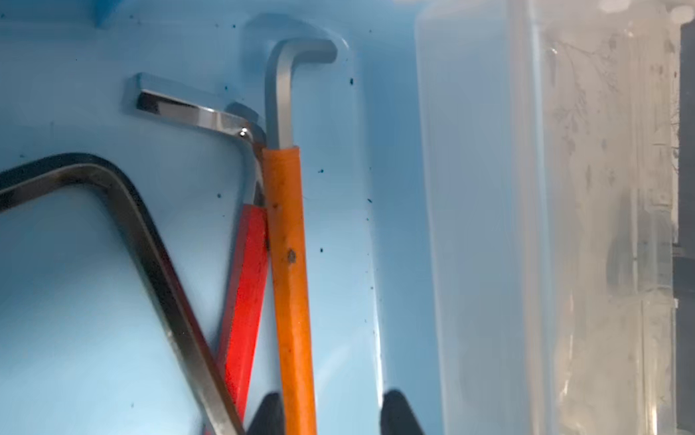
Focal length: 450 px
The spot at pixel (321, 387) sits 0.178 m from the camera.
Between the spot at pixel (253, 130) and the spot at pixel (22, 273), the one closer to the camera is the spot at pixel (22, 273).
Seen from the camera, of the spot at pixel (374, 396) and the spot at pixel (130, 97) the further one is the spot at pixel (374, 396).
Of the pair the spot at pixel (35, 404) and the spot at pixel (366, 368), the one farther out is the spot at pixel (366, 368).
